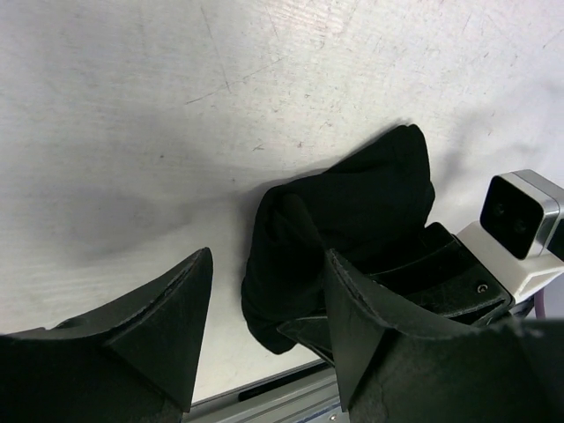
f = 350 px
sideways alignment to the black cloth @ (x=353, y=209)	5 centimeters right
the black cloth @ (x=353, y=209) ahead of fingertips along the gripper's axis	6 centimeters
